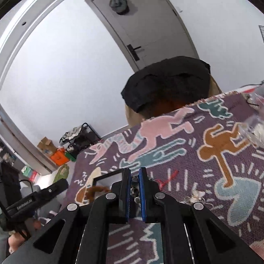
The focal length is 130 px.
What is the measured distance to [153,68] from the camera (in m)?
0.594

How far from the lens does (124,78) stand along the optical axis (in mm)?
1527

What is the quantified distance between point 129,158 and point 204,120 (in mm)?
277

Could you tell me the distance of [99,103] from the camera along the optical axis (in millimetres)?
1738

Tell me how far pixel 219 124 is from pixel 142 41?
1413mm

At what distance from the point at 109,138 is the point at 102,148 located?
0.178ft

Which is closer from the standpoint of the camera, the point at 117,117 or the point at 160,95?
the point at 160,95

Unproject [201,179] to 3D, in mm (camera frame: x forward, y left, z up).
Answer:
(233, -154, -105)

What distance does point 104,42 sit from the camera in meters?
1.229

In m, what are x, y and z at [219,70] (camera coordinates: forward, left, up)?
(0.954, -0.906, 0.667)

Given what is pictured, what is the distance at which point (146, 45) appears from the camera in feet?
4.108

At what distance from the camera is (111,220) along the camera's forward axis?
64mm

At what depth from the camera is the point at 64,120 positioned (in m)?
1.899

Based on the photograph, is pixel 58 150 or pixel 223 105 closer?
pixel 223 105

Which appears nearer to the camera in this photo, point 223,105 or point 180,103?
point 223,105

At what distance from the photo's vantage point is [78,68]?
1414 mm

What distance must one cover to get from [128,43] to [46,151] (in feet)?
8.108
